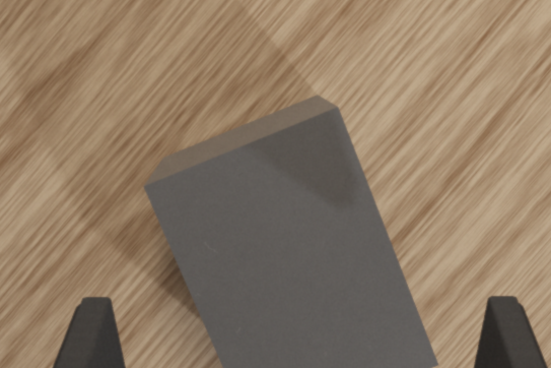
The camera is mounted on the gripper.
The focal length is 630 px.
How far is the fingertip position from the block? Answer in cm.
2.5
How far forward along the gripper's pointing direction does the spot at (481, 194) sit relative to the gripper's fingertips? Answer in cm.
7.0
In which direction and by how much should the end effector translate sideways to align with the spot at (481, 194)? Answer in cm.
right 5.9
